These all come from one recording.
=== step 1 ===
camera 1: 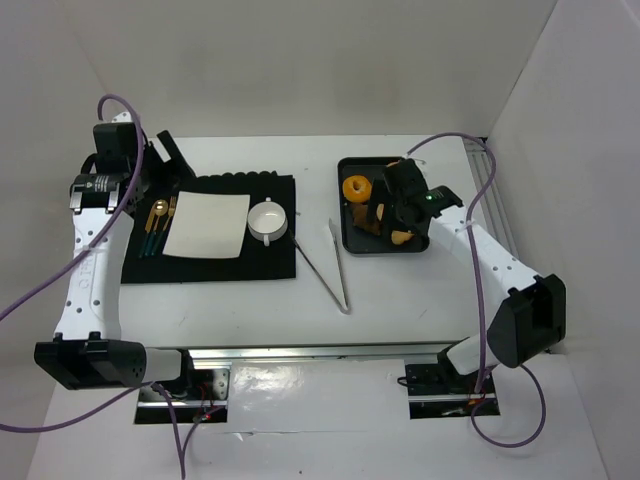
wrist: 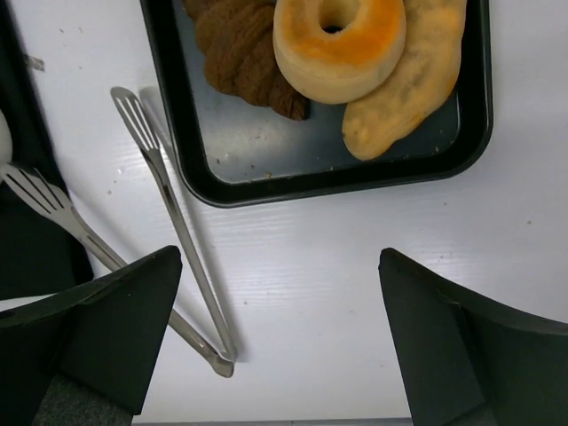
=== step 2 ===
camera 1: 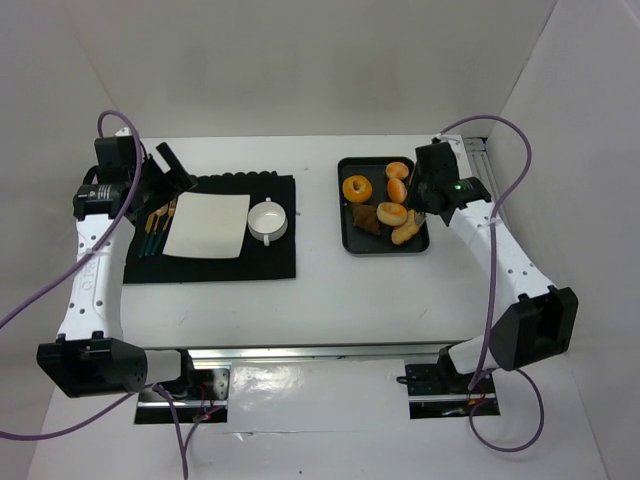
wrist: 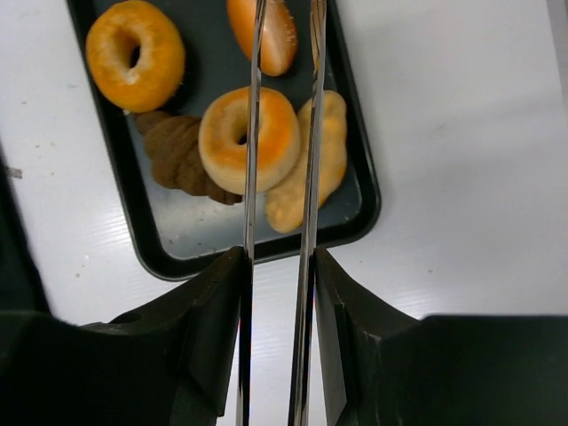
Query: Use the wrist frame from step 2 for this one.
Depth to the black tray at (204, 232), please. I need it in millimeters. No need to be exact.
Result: It's roughly 352 mm from the lens.
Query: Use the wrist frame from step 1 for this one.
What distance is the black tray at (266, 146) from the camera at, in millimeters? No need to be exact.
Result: About 291 mm from the camera.
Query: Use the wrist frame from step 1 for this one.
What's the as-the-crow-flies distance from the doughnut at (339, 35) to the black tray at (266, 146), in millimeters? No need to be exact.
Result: 112 mm
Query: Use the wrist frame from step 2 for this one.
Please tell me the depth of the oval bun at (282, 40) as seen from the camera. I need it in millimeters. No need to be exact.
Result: That's 289 mm.
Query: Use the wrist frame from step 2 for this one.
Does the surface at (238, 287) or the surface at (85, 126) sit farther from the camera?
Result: It's the surface at (85, 126).
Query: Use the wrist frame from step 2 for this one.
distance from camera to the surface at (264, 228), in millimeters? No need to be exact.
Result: Looks like 346 mm.
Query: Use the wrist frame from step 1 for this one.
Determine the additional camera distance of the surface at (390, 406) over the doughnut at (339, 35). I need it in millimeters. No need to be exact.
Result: Estimated 134 mm.
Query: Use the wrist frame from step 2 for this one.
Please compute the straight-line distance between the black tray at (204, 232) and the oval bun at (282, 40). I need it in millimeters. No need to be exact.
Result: About 194 mm apart.
